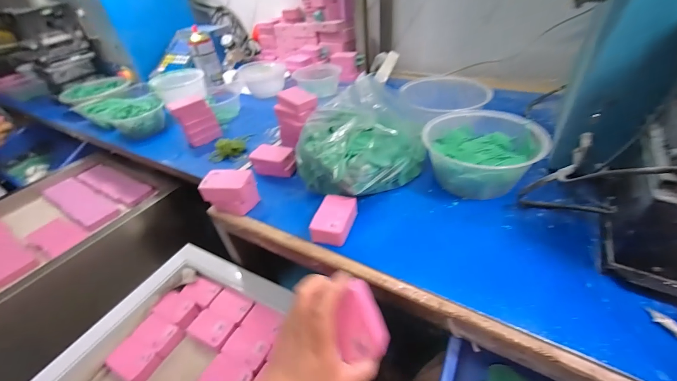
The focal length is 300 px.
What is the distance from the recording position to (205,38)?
83.1cm

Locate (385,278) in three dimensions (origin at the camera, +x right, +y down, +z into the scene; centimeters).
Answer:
(5.6, 10.5, 35.7)

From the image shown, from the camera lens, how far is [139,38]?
3.034 feet

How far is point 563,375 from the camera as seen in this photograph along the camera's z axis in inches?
11.36

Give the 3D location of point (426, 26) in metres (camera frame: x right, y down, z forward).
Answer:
(0.240, -0.446, 0.819)

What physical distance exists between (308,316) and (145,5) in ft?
3.563

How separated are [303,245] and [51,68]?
1030mm

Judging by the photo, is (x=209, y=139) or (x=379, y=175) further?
(x=209, y=139)

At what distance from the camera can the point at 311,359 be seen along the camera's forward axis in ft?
0.907

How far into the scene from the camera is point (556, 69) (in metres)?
0.645

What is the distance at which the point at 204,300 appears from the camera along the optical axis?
0.555 meters

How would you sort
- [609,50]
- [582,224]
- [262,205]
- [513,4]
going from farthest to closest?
[513,4]
[262,205]
[582,224]
[609,50]

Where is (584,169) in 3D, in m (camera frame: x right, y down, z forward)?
(0.333, -0.029, 0.408)

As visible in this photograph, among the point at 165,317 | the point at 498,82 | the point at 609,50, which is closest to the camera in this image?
the point at 609,50

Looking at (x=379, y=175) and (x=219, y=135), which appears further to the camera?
(x=219, y=135)

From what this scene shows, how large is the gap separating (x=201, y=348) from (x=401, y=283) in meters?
0.367

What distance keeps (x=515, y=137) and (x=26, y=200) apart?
112.4cm

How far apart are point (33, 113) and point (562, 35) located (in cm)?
154.8

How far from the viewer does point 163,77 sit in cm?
81.4

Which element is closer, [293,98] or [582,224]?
[582,224]

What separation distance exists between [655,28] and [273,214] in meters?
0.506

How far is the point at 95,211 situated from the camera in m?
0.718

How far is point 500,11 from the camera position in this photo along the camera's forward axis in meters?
0.707
